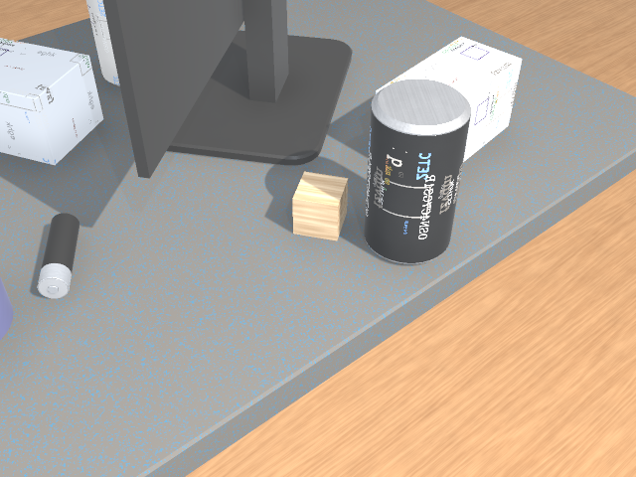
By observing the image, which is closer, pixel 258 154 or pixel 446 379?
pixel 258 154

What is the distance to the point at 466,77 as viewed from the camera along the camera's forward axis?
0.616m

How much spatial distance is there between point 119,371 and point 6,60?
32.3 cm

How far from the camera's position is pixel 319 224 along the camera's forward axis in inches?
22.16

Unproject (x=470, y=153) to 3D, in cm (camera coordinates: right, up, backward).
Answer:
(13.3, 7.4, -64.7)

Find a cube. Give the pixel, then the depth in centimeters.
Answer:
(320, 206), 55.1 centimeters

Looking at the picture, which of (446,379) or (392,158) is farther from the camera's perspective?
(446,379)

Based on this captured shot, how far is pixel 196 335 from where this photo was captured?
1.641 ft

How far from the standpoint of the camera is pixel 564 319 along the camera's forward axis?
1.593m

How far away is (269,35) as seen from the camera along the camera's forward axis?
2.139 ft

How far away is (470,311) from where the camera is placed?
160.9 centimetres

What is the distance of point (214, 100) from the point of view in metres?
0.700

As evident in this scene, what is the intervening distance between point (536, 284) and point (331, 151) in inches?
44.66

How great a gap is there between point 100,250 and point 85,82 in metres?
0.178

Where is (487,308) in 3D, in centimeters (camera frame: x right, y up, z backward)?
(36.9, -15.2, -161.6)

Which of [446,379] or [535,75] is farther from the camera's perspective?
[446,379]

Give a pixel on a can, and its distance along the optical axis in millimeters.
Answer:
[414,169], 488 millimeters

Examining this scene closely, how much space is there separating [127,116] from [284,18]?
0.281 m

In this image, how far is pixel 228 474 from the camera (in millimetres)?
1320
